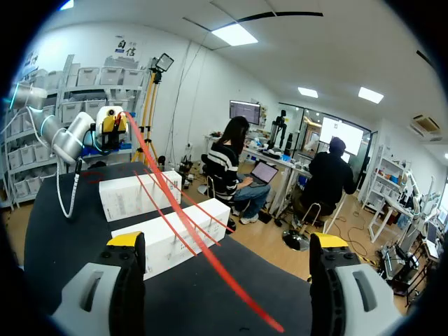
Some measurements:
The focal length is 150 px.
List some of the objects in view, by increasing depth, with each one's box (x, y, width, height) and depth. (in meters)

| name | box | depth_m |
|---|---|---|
| white cardboard box | [111, 198, 119, 82] | 0.235 |
| white cardboard box | [99, 171, 82, 51] | 0.348 |
| yellow tripod | [132, 71, 29, 93] | 1.508 |
| laptop | [250, 161, 28, 26] | 1.557 |
| metal storage rack | [2, 55, 148, 154] | 1.693 |
| computer monitor | [230, 100, 30, 25] | 2.299 |

